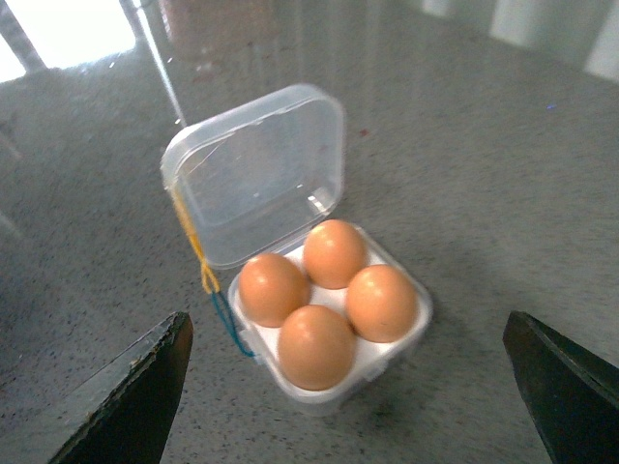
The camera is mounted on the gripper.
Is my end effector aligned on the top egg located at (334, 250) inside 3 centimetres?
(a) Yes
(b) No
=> b
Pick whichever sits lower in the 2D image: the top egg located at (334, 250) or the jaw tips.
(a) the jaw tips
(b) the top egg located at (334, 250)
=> a
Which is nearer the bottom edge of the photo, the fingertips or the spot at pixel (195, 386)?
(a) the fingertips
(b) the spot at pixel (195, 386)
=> b
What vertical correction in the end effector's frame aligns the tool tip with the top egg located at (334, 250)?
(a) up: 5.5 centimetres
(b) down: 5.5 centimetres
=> b
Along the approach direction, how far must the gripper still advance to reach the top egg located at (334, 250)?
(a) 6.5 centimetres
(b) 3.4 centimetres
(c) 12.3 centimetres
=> c
